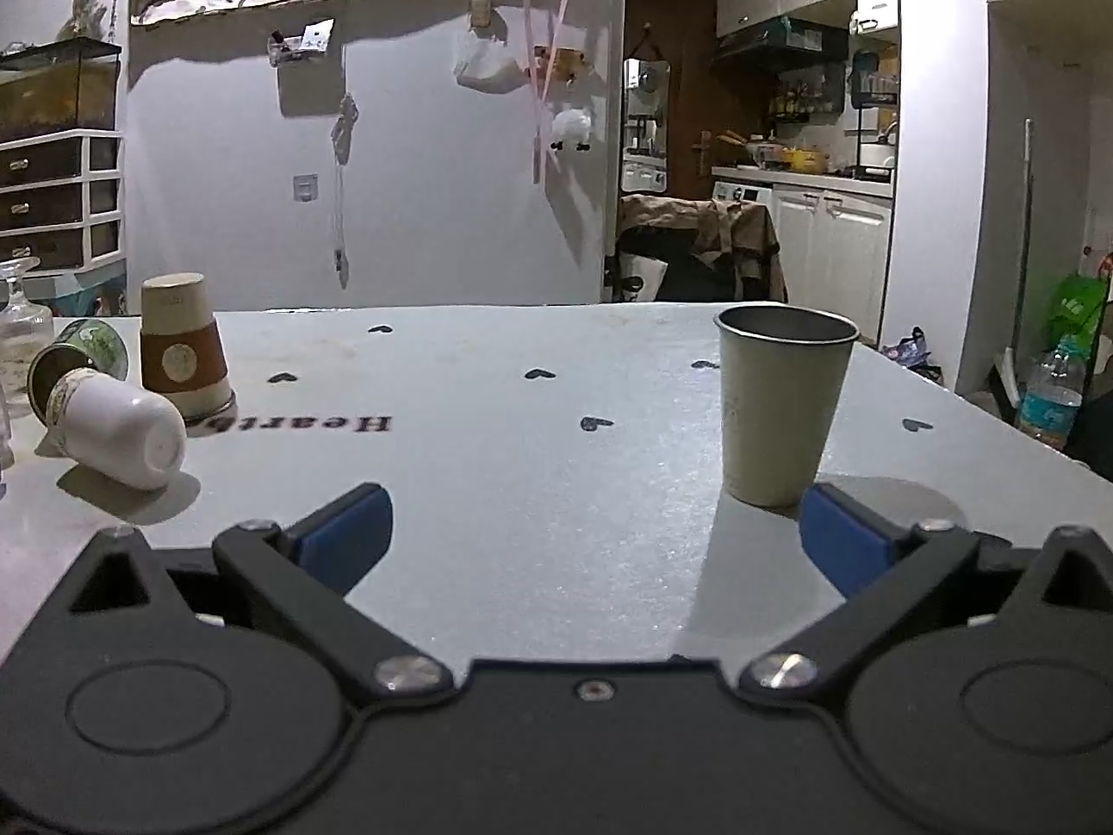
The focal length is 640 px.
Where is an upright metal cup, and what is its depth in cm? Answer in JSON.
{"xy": [782, 405], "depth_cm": 33.0}
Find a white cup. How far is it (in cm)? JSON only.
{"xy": [119, 426], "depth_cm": 29.1}
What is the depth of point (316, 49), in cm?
114.1
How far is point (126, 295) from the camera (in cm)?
118.8
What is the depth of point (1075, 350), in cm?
133.3
